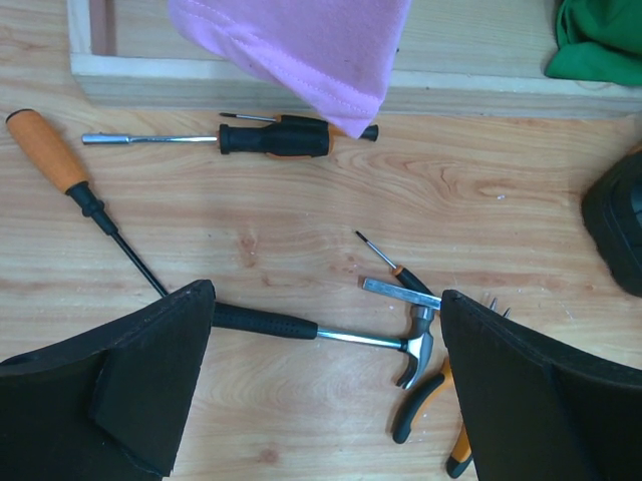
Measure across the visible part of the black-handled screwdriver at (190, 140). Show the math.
Actual size ≈ 19.7 cm
Edge pixels: (82, 140), (332, 140)
Apparent size = 332 - 82 = 250 px
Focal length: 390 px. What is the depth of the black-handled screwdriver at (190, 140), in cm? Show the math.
Distance from the camera = focal length × actual size / apparent size = 390 × 19.7 / 250 = 30.7 cm
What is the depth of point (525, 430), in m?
0.08
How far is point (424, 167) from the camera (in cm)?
38.6
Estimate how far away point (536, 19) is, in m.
0.44
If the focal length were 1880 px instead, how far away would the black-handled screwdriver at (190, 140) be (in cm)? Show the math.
Distance from the camera = focal length × actual size / apparent size = 1880 × 19.7 / 250 = 148.1 cm
